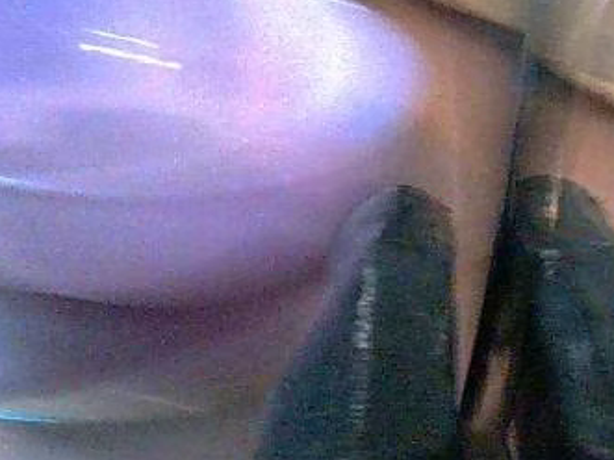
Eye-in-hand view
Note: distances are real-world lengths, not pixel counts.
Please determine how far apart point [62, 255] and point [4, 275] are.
1.8cm
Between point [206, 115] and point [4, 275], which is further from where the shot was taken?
point [206, 115]
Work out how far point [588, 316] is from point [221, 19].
22.3cm
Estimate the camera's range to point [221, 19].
26.5cm
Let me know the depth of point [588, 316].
6.5cm
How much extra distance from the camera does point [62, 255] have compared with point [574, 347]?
11.5cm
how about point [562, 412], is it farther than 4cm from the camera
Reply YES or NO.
YES
